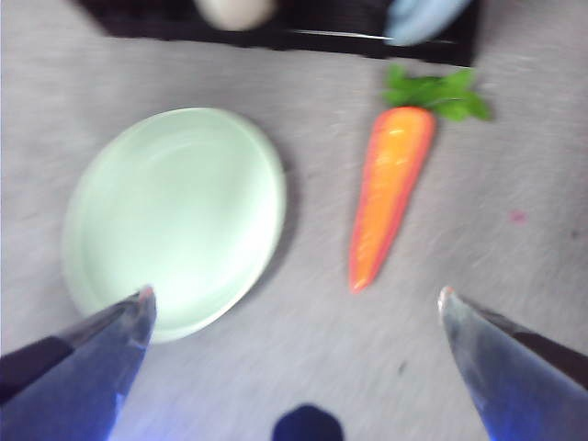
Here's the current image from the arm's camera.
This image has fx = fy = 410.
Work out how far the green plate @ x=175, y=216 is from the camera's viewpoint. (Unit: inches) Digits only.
14.6
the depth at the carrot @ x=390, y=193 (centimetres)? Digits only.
29.9
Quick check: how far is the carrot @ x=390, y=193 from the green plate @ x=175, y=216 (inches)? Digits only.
7.6
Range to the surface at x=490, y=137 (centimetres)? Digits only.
31.6
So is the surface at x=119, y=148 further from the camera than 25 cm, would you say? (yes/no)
Yes.
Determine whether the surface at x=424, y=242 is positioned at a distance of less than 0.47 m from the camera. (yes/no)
Yes.
